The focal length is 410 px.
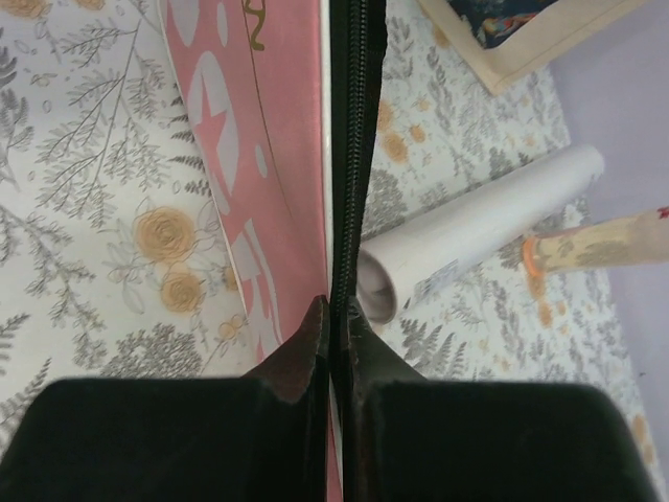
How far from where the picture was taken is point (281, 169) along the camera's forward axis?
0.524ft

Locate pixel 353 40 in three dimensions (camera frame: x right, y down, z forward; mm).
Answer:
(4, -60, 113)

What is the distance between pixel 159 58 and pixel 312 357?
0.30 metres

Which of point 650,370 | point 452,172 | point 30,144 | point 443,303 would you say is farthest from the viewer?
point 650,370

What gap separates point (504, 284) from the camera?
46.9 cm

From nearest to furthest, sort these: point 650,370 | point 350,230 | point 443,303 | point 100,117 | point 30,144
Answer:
point 350,230
point 30,144
point 100,117
point 443,303
point 650,370

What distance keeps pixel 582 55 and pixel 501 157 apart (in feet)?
0.75

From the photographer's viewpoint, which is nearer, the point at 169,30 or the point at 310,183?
the point at 310,183

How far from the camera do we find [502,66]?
0.49 metres

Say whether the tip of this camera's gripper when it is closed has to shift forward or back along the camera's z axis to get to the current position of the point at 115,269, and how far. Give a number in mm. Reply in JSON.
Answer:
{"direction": "forward", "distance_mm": 114}

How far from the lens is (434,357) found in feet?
1.30

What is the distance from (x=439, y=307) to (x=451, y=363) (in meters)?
0.06

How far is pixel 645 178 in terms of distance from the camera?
1.793ft

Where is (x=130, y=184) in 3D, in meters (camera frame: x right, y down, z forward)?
(-0.142, -0.048, 0.276)

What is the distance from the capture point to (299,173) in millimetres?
144

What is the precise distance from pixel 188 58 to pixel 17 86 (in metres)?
0.11

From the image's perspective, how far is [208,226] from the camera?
0.985ft

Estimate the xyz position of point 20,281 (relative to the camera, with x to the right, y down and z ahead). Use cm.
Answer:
(-18.6, 1.5, 23.6)

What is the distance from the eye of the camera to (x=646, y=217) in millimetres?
390

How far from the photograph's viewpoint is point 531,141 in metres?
0.55

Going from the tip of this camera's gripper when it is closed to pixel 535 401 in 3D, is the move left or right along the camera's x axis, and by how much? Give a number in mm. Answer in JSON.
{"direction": "right", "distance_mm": 18}

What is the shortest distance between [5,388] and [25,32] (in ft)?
0.72

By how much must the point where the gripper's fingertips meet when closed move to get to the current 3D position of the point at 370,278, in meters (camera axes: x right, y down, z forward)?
(0.028, 0.000, 0.187)

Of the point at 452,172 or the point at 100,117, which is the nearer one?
the point at 100,117

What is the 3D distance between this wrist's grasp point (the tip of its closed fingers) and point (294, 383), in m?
0.07

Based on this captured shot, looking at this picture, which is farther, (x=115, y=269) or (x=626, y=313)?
(x=626, y=313)

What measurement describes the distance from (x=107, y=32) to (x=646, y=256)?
50.0 centimetres
